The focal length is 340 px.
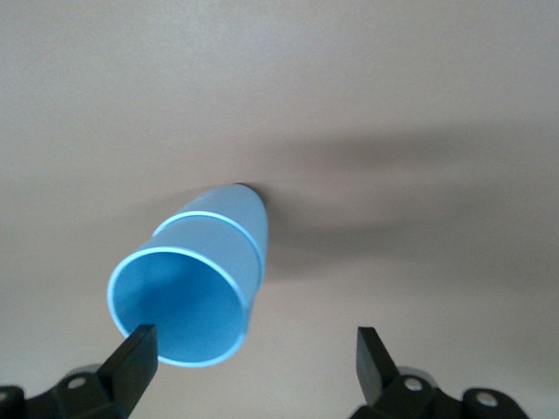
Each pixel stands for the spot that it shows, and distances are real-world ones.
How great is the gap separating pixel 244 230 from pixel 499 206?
234 millimetres

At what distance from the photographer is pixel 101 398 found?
0.326ft

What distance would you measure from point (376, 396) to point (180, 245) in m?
0.115

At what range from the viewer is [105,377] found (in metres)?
0.113

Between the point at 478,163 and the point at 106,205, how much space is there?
0.344m

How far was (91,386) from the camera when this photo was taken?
10.5 centimetres

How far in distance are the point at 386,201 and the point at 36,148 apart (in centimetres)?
32.8

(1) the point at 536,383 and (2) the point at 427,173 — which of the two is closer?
(2) the point at 427,173

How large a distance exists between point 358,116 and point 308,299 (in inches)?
7.38

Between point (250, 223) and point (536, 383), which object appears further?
point (536, 383)

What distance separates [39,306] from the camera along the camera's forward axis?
0.383 m

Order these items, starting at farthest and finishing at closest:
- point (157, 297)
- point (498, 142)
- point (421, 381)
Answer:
point (498, 142), point (157, 297), point (421, 381)

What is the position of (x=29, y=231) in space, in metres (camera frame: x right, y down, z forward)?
(-0.258, 0.023, 0.349)

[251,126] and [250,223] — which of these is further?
[251,126]

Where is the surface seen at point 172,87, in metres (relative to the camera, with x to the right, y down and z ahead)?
(-0.090, -0.104, 0.288)

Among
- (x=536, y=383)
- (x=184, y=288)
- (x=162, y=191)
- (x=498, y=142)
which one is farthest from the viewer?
(x=536, y=383)

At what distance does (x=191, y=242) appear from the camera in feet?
0.600

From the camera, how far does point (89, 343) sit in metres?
0.397

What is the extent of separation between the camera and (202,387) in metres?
0.409

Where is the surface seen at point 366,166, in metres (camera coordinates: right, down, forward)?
(0.076, -0.038, 0.298)

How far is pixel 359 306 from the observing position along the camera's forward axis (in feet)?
1.146

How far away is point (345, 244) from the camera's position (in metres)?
0.326

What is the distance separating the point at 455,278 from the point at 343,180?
0.151m
